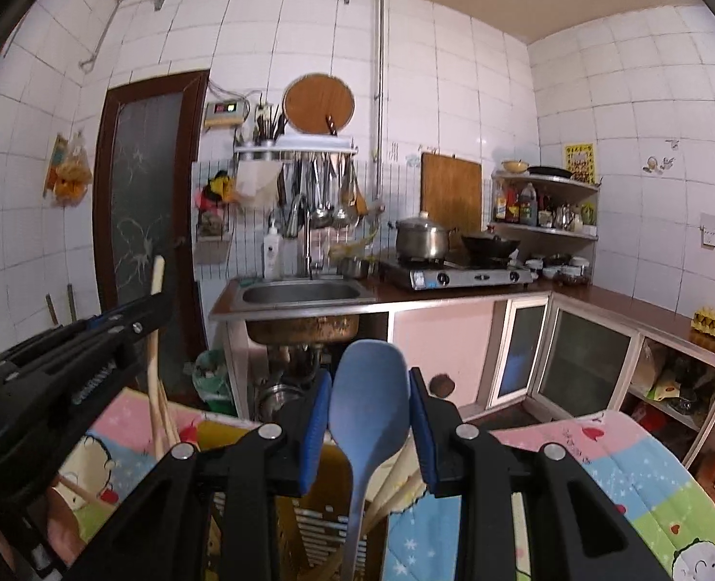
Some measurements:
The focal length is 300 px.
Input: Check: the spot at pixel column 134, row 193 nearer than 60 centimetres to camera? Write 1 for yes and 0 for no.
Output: 0
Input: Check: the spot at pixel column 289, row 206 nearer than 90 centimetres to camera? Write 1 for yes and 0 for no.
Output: 0
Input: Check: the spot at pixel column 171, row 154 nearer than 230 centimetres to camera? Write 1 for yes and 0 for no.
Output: 1
